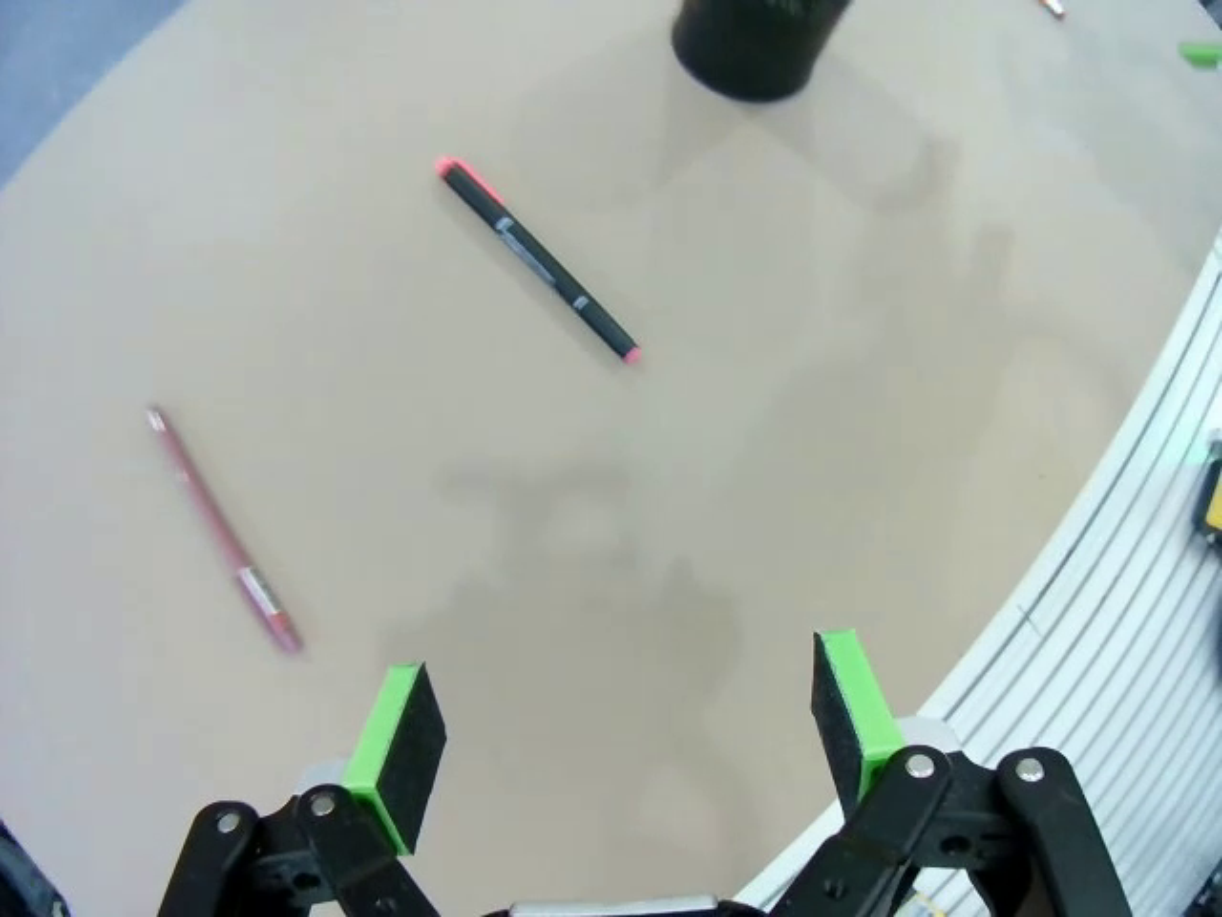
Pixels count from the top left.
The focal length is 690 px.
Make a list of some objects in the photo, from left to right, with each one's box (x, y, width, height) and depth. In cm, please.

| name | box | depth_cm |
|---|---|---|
| pink pencil | [147, 405, 155, 246] | 29.2 |
| green marker | [342, 663, 105, 193] | 10.9 |
| black cup | [672, 0, 178, 101] | 29.3 |
| green marker | [811, 630, 92, 188] | 10.6 |
| yellow black tool | [1193, 439, 29, 111] | 47.8 |

